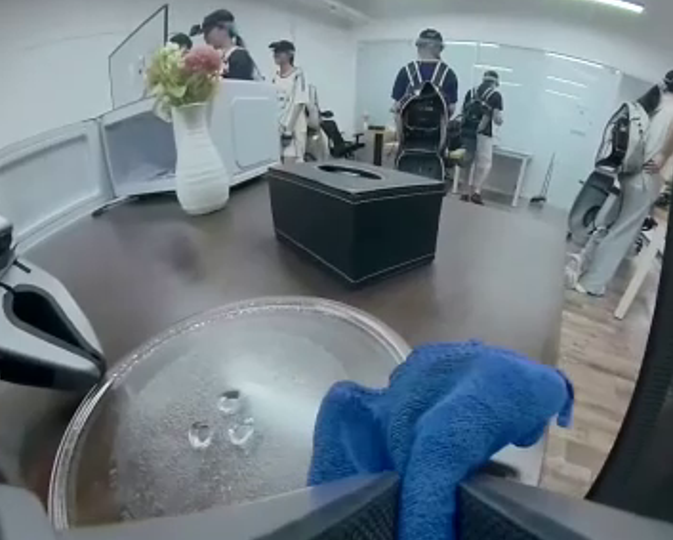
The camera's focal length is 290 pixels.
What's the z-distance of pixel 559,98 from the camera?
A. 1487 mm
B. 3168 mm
B
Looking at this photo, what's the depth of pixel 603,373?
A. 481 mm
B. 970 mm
B
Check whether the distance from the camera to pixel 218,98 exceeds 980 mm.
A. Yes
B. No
B
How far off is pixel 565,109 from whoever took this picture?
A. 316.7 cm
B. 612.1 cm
A
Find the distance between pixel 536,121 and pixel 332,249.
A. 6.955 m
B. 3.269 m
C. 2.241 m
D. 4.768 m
D
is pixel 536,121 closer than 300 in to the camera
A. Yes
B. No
A
